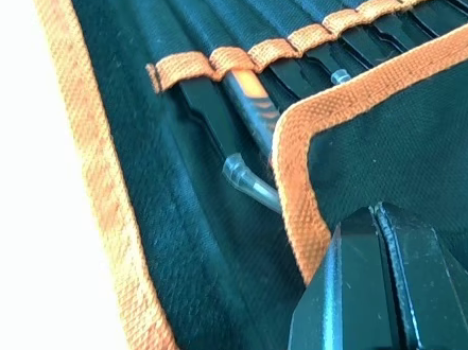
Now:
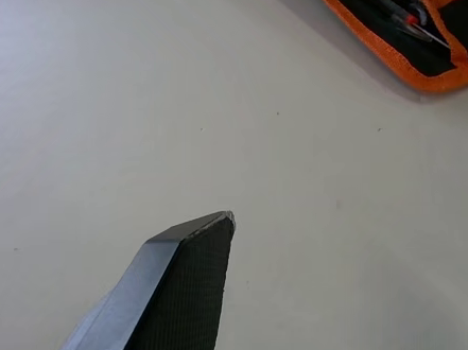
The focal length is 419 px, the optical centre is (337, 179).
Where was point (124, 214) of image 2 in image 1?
out of view
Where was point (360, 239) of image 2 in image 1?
out of view
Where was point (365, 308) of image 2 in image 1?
out of view
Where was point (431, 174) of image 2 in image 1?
out of view
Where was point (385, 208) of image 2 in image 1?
out of view
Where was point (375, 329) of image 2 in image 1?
out of view
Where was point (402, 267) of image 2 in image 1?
out of view
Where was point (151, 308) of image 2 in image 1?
on the gripper
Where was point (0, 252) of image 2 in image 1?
out of view
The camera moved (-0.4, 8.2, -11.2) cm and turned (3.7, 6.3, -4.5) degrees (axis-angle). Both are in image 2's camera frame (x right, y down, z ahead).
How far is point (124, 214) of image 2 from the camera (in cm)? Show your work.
Same point in image 1: out of view, so can't triangulate
Depth ≈ 14.1 cm
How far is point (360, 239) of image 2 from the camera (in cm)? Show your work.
Same point in image 1: out of view, so can't triangulate
Depth ≈ 15.1 cm
